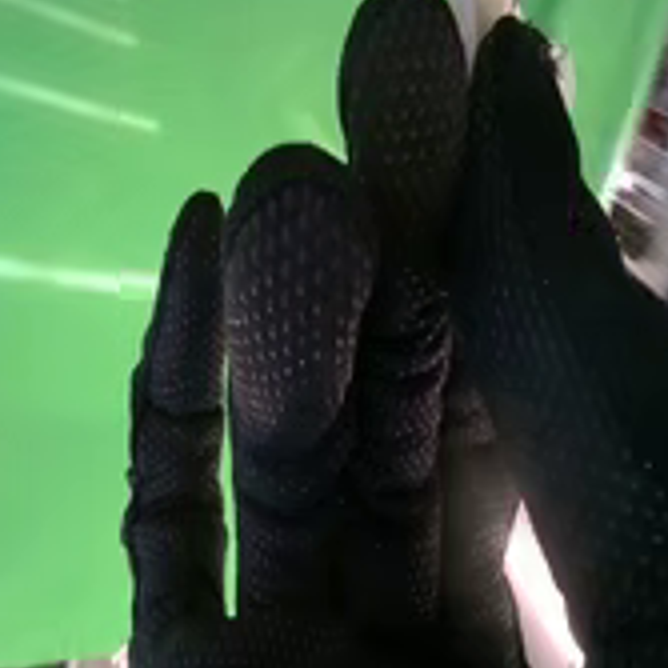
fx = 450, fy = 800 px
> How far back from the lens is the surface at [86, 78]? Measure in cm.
36.3
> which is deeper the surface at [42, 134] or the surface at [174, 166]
surface at [174, 166]
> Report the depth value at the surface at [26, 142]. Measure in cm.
35.8
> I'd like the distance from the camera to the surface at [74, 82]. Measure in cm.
35.9
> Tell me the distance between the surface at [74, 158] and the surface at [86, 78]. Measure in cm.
4.3
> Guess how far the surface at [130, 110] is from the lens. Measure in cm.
38.9
